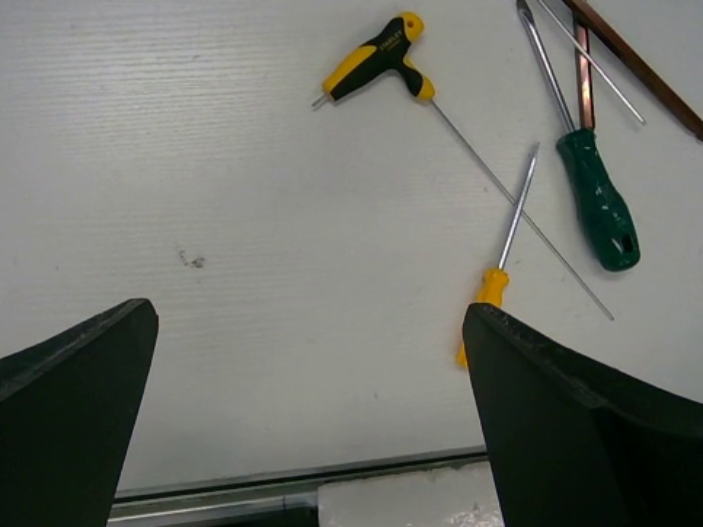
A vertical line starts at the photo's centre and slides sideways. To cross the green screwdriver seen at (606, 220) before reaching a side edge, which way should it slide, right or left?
right
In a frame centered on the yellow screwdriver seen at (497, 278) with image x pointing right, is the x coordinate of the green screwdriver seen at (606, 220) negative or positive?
positive
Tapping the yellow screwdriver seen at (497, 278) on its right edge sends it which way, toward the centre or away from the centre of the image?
toward the centre
